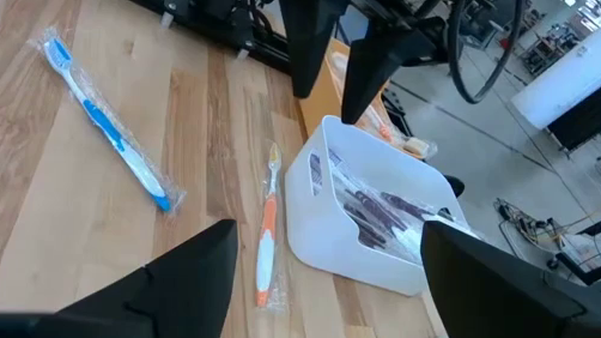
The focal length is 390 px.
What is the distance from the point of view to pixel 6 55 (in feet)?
1.040

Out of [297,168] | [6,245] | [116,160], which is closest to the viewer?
[6,245]

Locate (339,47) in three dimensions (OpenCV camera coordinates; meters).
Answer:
(0.058, -0.182, 0.583)

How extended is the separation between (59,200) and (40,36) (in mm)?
181

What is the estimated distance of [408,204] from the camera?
415 millimetres

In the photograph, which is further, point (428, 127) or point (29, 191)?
point (428, 127)

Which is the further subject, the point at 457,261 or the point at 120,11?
the point at 120,11

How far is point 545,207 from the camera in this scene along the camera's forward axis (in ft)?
12.820

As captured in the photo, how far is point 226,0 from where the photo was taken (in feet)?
1.624

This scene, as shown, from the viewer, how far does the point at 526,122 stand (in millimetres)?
5302

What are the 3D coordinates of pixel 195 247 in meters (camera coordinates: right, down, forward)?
(-0.023, 0.017, 0.084)

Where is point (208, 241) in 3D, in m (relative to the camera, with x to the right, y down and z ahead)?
(-0.021, 0.017, 0.089)

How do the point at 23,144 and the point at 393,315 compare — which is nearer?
the point at 23,144

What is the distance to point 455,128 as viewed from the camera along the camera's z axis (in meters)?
3.918

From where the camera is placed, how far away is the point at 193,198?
0.340m

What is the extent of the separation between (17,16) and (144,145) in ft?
0.560

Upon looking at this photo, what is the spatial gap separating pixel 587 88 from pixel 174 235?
5636 millimetres

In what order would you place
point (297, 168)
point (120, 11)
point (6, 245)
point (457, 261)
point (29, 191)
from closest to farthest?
point (457, 261), point (6, 245), point (29, 191), point (297, 168), point (120, 11)

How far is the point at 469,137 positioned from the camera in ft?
13.200

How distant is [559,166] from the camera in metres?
4.908

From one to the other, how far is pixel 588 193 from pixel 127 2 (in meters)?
5.516

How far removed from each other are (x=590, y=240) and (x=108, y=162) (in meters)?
3.914

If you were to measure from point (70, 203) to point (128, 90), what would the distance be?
0.474ft
